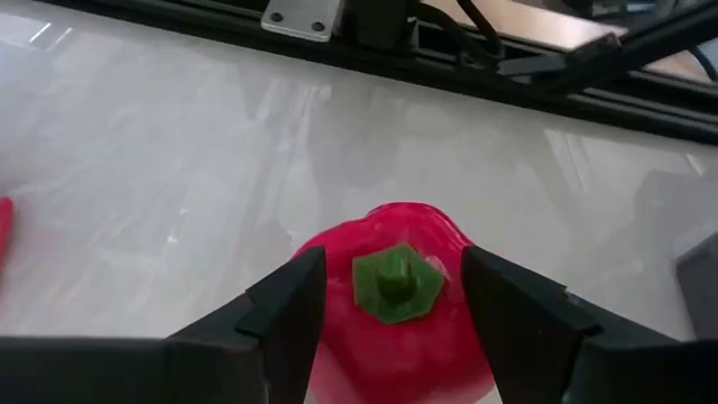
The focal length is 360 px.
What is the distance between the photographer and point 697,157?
0.267 meters

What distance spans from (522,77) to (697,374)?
261 mm

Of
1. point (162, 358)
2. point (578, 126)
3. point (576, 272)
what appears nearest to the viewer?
point (162, 358)

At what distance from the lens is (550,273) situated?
0.628 feet

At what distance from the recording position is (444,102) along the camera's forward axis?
25.3cm

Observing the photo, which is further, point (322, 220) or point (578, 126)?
point (578, 126)

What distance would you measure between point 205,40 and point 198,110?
6.9 cm

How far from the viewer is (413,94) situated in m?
0.252

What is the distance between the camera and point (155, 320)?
0.148 m

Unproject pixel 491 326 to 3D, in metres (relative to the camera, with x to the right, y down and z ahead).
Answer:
(0.032, 0.030, 0.089)

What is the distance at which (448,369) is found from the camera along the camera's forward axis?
9.5 cm

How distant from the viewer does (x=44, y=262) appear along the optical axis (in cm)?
15.4

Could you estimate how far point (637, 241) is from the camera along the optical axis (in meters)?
0.213

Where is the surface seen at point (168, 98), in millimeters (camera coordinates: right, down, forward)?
(-115, -64, 216)

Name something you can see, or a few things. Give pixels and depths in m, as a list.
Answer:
- green stem [392,294]: 0.100 m

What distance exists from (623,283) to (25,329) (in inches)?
10.93

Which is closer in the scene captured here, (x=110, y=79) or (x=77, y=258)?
(x=77, y=258)

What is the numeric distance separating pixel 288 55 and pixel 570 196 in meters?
0.208
